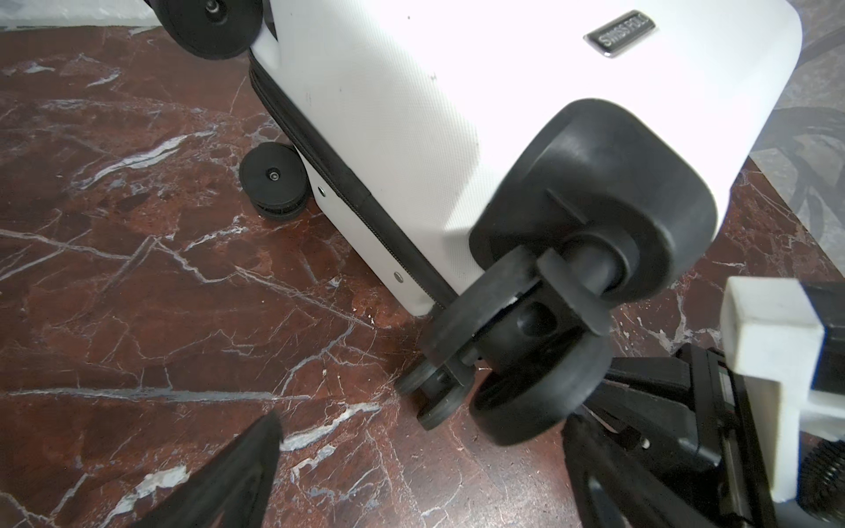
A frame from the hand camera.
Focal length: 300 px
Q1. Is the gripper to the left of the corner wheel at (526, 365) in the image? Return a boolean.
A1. True

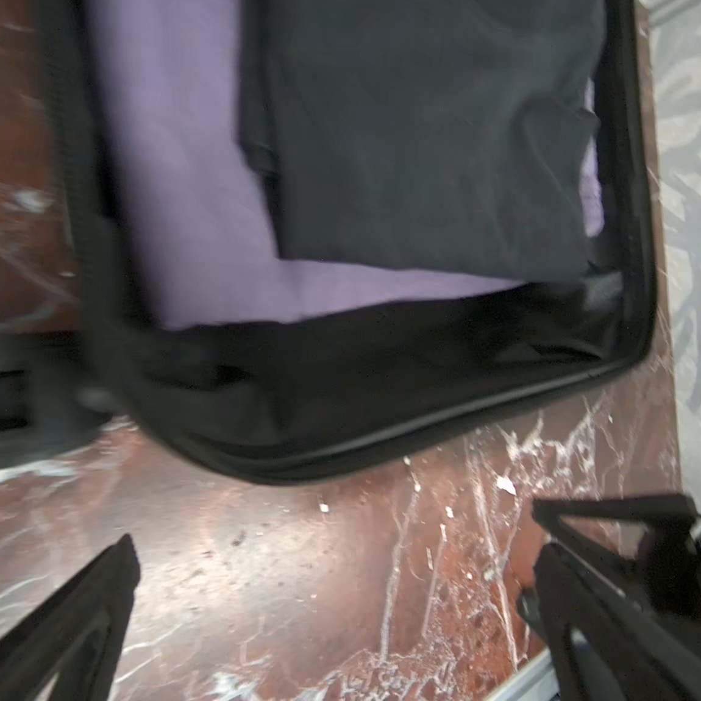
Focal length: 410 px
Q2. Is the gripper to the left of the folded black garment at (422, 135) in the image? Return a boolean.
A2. True

